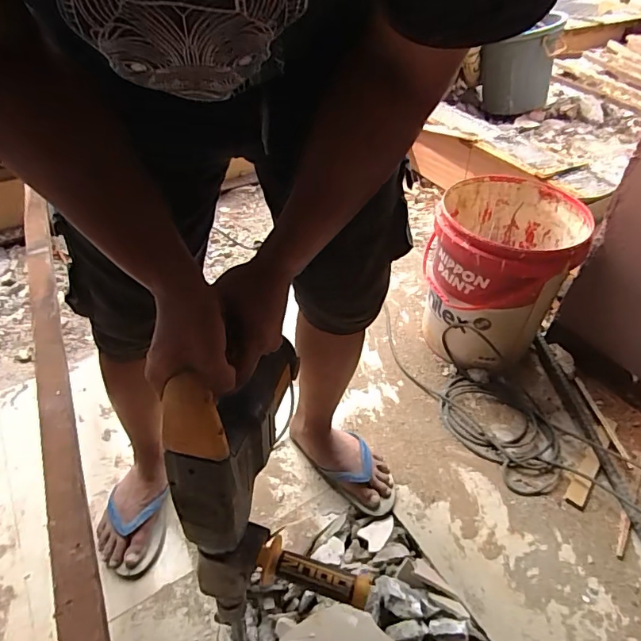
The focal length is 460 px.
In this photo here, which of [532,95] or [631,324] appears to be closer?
[631,324]

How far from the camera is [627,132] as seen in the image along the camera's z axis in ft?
7.05

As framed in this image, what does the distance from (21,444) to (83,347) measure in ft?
1.00

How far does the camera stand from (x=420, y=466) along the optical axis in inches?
37.59

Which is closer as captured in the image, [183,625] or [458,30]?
[458,30]

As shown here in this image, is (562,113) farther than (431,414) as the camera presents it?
Yes

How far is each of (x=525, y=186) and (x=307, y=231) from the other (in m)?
0.85

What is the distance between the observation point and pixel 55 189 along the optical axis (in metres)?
0.35

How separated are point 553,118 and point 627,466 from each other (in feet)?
5.83

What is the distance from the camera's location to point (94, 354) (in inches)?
47.99

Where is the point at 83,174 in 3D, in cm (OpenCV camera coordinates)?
(-18.3, -11.2, 35.6)

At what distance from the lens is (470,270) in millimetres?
932

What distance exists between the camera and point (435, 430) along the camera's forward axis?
102.4cm

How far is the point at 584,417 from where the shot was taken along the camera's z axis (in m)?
1.04

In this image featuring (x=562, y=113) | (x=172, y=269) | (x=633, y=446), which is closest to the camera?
(x=172, y=269)

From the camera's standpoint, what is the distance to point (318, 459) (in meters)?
0.89

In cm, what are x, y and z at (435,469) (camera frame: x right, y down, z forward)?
(23.6, 30.7, 95.2)

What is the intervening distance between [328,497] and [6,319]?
1.08 metres

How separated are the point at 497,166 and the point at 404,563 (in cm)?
134.9

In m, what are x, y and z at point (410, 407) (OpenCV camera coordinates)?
(0.207, 0.200, 1.061)

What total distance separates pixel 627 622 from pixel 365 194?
2.755ft

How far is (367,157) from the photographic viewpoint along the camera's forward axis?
0.43 metres

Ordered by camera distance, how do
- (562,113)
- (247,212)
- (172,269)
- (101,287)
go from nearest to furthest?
(172,269) < (101,287) < (247,212) < (562,113)
